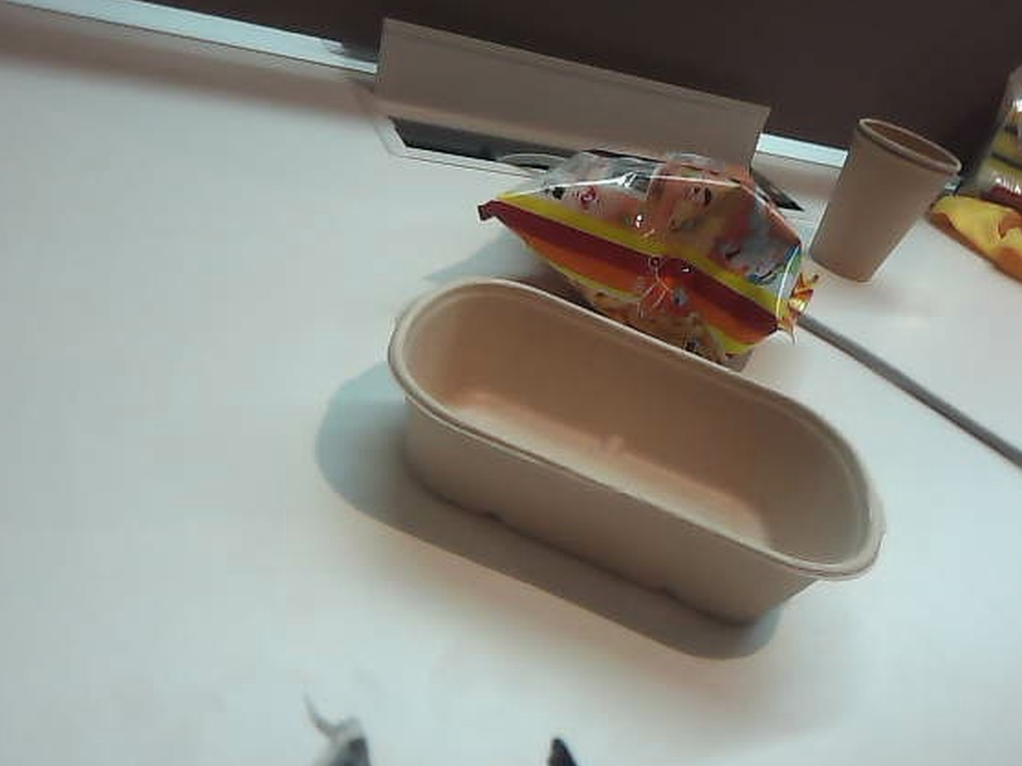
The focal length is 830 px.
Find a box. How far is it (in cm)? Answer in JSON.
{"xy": [541, 499], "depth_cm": 28.7}
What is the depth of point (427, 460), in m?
0.294
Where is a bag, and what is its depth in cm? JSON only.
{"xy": [656, 251], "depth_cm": 41.4}
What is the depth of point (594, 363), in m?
0.354
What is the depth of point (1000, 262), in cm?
79.6
